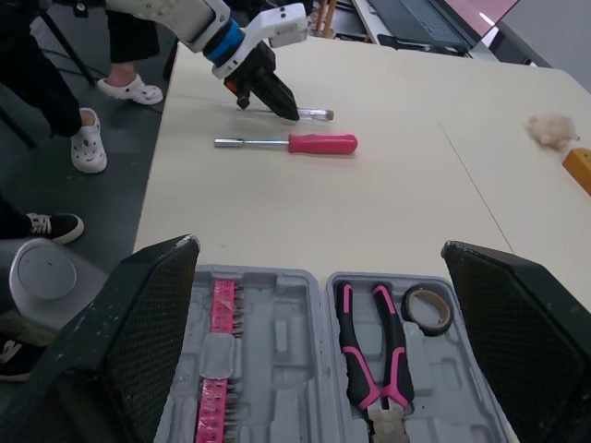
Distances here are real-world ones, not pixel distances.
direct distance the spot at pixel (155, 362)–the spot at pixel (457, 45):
1.150m
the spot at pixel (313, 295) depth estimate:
0.298m
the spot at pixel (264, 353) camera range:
0.269m
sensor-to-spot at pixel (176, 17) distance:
0.366m
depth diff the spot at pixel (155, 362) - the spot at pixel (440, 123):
-0.473m
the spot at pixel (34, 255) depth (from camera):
0.327m
